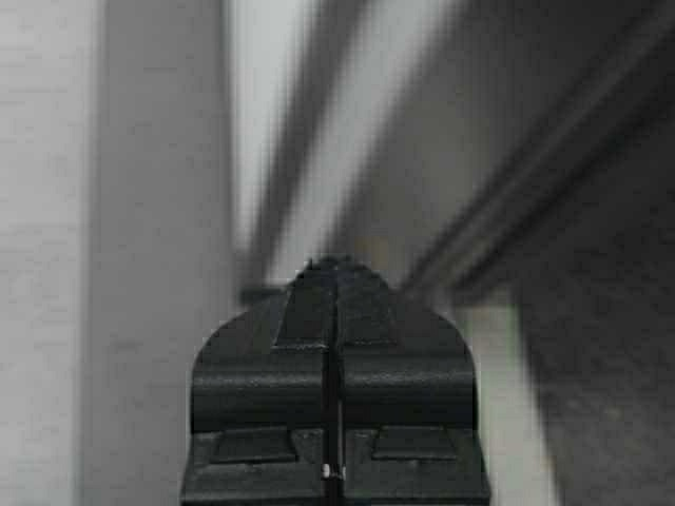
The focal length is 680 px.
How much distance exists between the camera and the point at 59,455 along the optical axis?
76.0 centimetres

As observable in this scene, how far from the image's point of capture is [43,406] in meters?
0.788

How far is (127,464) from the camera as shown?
2.538 feet

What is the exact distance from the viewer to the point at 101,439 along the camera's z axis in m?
0.779

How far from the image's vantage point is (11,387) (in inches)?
30.49

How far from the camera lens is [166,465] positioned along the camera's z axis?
0.780 m
